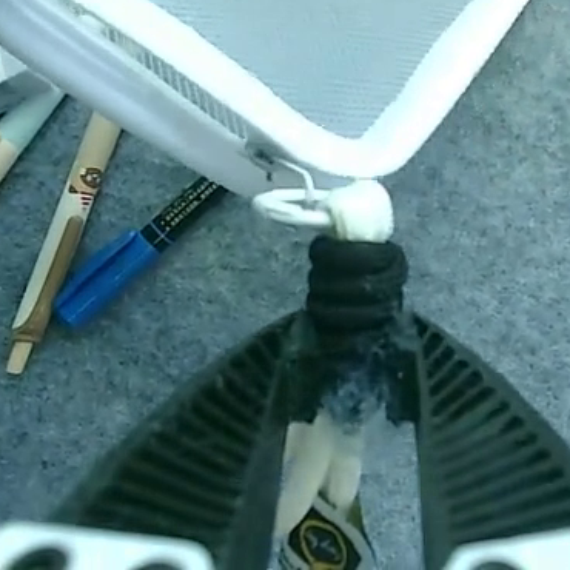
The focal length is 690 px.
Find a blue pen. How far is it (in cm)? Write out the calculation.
Position in the image: (133, 253)
Endpoints: (123, 236), (149, 264)
Size in pixels = √((149 - 123)² + (264 - 236)²) = 38 px
Physical size ≈ 1.3 cm
Distance from the camera = focal length × physical size / size in pixels = 690 × 1.3 / 38 = 23.6 cm
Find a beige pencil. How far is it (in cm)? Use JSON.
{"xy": [99, 139], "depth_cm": 25.1}
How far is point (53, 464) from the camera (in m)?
0.245
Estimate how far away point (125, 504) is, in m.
0.081
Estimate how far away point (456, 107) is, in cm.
27.4
